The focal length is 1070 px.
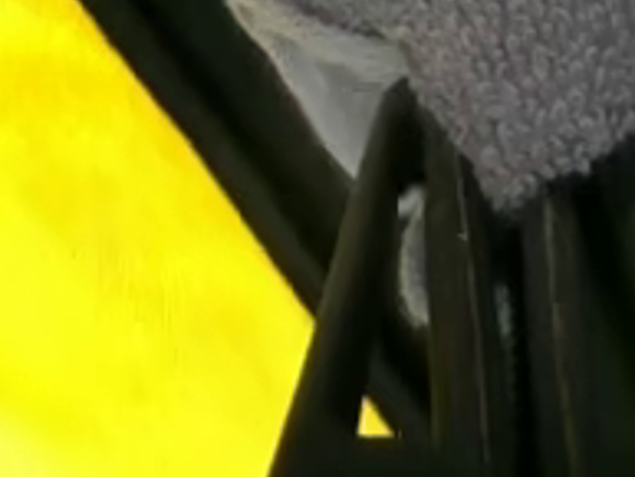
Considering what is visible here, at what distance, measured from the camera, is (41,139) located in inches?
8.83

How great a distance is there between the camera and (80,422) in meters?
0.239

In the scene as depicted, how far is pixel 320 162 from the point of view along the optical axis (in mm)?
223

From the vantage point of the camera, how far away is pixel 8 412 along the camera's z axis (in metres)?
0.240

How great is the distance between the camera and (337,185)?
0.224 metres

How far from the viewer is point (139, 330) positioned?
23.2cm

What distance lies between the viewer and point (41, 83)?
22.2 centimetres

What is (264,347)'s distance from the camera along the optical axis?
0.231 meters

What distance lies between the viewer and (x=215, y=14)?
0.715ft
